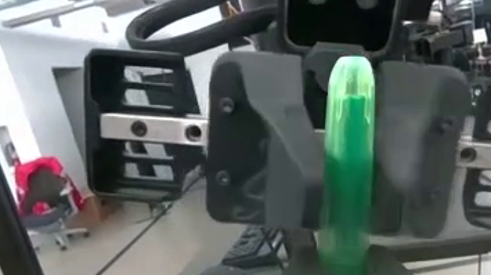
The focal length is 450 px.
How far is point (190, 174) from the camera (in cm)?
17.5
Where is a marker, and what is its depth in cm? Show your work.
Location: (346, 190)
Edge pixels: (320, 244), (368, 246)
Apparent size = sqrt((368 - 320)^2 + (246 - 244)^2) = 48 px
Real size: about 1.0 cm
Distance = focal length * real size / apparent size = 450 * 1.0 / 48 = 9.4 cm
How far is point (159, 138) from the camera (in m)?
0.161
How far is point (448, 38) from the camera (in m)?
1.030
